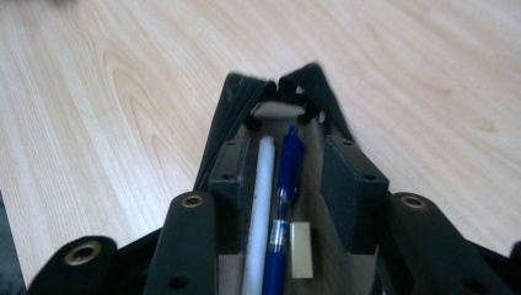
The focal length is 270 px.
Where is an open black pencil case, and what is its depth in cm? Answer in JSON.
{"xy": [270, 97], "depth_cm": 19.9}
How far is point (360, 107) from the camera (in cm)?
22.3
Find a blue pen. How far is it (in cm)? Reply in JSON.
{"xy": [286, 184], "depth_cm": 18.6}
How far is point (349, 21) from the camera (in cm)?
26.1
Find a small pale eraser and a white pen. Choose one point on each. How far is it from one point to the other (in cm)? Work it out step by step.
Small pale eraser: pixel (301, 250), depth: about 16.8 cm
White pen: pixel (261, 197), depth: about 18.0 cm
Gap in the image plane: about 4.0 cm
Depth gap = 18.0 - 16.8 = 1.2 cm
Straight-line distance = sqrt(gap in the image plane^2 + depth gap^2) = sqrt(4.0^2 + 1.2^2) = 4.2 cm
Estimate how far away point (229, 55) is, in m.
0.254
